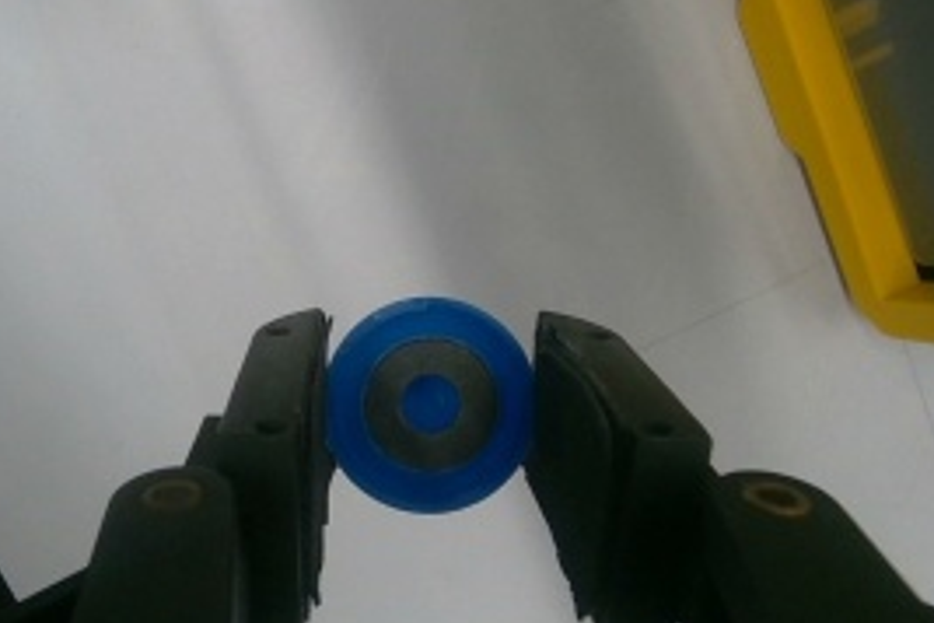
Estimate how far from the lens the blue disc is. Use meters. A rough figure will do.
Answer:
0.09
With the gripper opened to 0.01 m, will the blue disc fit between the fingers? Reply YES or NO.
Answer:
NO
